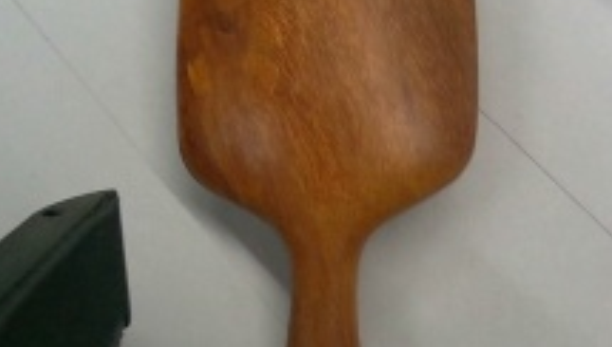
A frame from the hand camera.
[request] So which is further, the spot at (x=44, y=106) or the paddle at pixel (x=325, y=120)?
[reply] spot at (x=44, y=106)
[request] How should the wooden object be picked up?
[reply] Grip it around the narrow handle, which is easier to hold than the wide part.
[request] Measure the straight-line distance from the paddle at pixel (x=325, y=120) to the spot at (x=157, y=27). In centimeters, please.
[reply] 9.2
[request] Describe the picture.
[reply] A brown wooden paddle-shaped object with a narrow handle lies on a pale surface with thin diagonal lines, with a dark object at the lower left.
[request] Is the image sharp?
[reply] No, it's somewhat soft and blurry.
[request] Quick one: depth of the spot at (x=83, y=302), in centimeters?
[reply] 8.3
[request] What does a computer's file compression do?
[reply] It makes files take up less storage space.
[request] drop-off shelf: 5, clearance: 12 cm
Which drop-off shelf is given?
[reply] The drop-off shelf is 5.
